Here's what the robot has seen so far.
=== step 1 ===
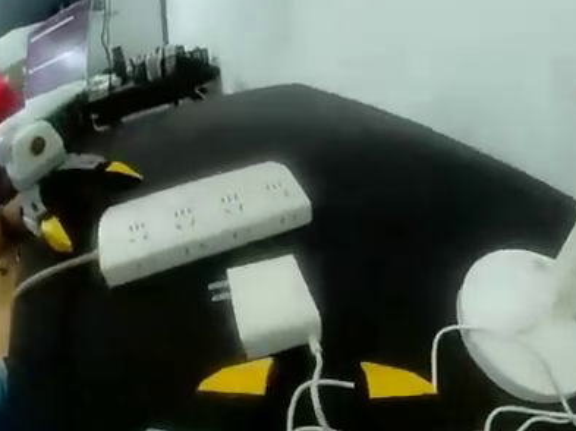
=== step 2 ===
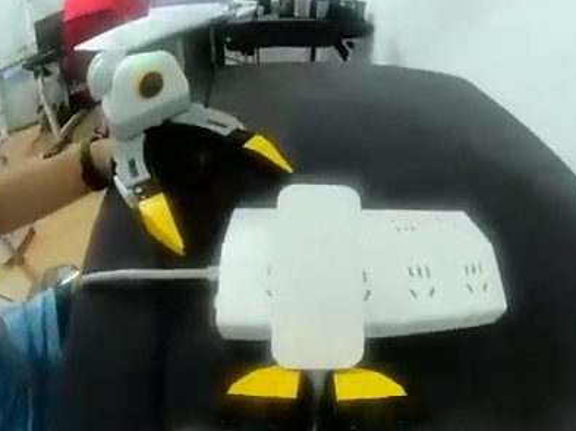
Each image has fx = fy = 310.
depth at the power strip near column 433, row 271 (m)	0.192
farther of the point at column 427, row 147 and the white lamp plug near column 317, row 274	point at column 427, row 147
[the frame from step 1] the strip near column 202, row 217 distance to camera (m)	0.270
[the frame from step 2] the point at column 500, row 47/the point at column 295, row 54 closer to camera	point at column 500, row 47
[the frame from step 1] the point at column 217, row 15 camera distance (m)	1.156
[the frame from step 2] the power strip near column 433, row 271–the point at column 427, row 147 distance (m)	0.232
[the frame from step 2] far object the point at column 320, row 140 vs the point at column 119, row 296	point at column 320, row 140
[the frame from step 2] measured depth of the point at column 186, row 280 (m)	0.223
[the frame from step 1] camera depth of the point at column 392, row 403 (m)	0.076
